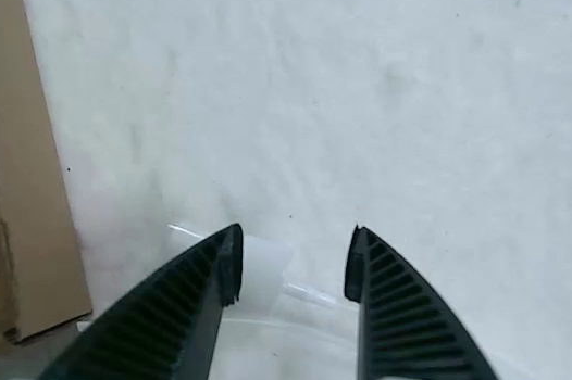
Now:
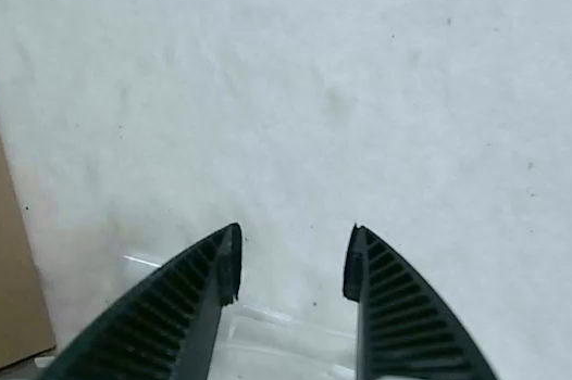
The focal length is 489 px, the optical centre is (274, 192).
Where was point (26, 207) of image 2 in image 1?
[68, 169]
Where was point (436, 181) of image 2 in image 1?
[491, 171]
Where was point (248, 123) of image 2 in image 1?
[299, 97]
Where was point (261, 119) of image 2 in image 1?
[312, 94]
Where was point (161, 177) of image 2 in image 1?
[206, 147]
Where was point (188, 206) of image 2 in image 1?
[232, 179]
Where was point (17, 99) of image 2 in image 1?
[62, 56]
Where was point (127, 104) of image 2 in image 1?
[175, 69]
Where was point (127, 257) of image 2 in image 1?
[171, 226]
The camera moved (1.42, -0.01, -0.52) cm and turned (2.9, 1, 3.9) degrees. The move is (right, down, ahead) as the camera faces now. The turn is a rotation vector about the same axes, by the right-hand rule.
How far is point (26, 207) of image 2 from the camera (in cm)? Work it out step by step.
Same point in image 1: (68, 169)
Lens distortion: small
Without the rotation = (68, 169) rotated by (-2.9, -1, -3.9) degrees = (58, 208)
Shift in x = 58 − 26 = 32 px
Pixels from centre = 58 − 274 = -216 px
Depth = (focal length × move right − pixels from centre × move ahead) ÷ shift = (489 × 1.42 − (-216) × (-0.52)) ÷ 32 = (694.38 − 112.32) ÷ 32 = 582.06 ÷ 32 = 18.2 cm
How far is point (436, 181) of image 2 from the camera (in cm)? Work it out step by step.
Same point in image 1: (491, 171)
Lens distortion: small
Without the rotation = (491, 171) rotated by (-2.9, -1, -3.9) degrees = (479, 182)
Shift in x = 479 − 436 = 43 px
Pixels from centre = 479 − 274 = 205 px
Depth = (focal length × move right − pixels from centre × move ahead) ÷ shift = (489 × 1.42 − 205 × (-0.52)) ÷ 43 = (694.38 − (-106.6)) ÷ 43 = 800.98 ÷ 43 = 18.6 cm
